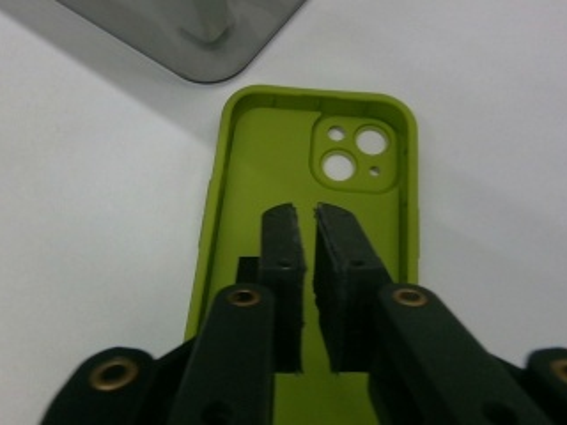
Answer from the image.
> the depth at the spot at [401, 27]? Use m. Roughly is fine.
About 0.18 meters.
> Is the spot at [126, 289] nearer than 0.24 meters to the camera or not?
Yes
